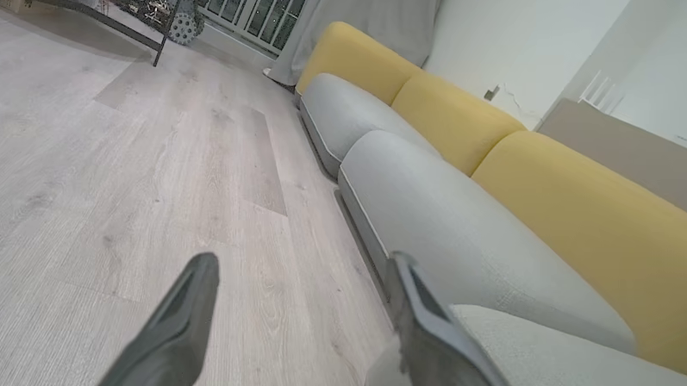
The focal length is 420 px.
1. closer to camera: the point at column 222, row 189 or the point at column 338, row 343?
The point at column 338, row 343 is nearer.
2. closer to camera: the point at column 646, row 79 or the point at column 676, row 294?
The point at column 676, row 294 is nearer.
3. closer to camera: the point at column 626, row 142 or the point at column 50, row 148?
The point at column 50, row 148 is nearer.
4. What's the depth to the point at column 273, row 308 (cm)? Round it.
It's about 96 centimeters away.
